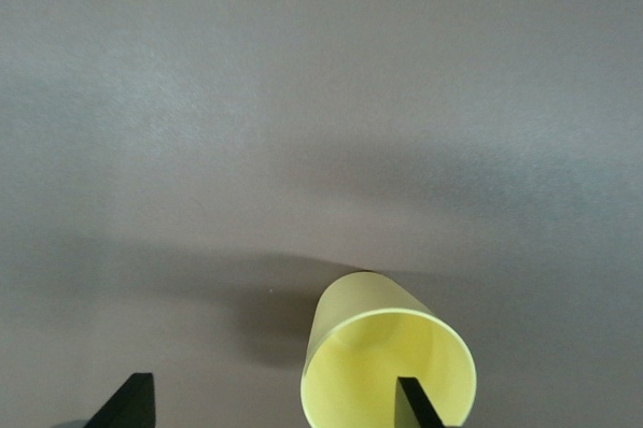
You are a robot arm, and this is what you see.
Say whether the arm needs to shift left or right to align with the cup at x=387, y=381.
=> right
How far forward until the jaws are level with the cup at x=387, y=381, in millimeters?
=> about 72 millimeters
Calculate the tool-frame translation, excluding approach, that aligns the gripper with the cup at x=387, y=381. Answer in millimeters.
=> right by 59 millimeters and down by 23 millimeters
